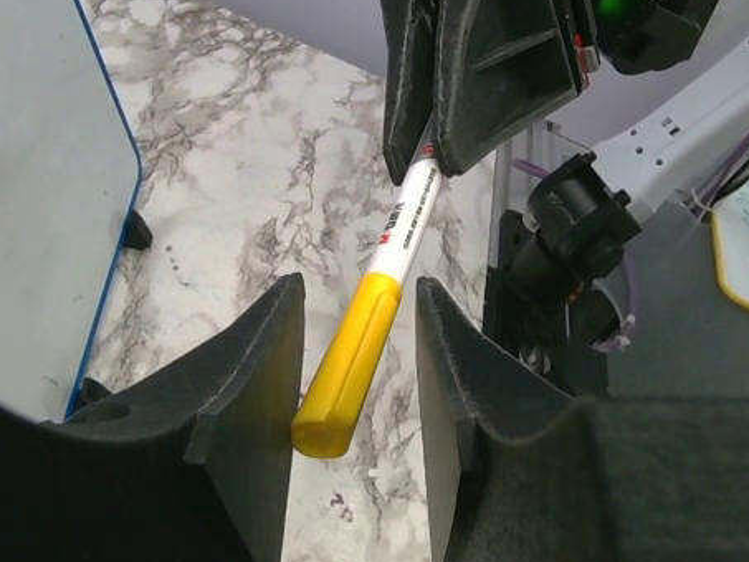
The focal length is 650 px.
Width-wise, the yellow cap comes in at 0.4 inches.
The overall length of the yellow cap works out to 1.7 inches.
